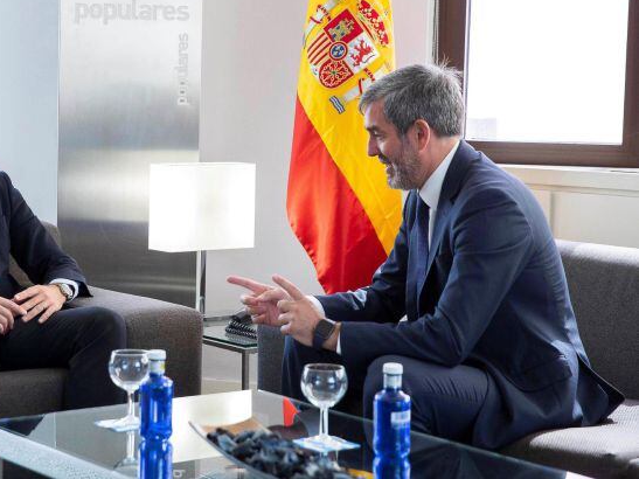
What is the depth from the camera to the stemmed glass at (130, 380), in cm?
222.1
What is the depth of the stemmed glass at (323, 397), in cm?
209.2
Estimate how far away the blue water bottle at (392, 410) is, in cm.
192.8
